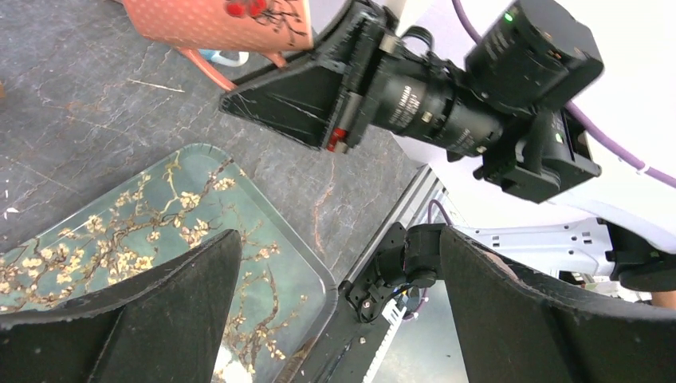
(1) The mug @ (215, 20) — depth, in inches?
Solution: 7.4 inches
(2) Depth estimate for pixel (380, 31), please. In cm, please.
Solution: 20.6 centimeters
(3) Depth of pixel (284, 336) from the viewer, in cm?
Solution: 45.6 centimeters
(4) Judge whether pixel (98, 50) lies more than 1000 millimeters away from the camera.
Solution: no
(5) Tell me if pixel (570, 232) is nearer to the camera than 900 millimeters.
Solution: yes
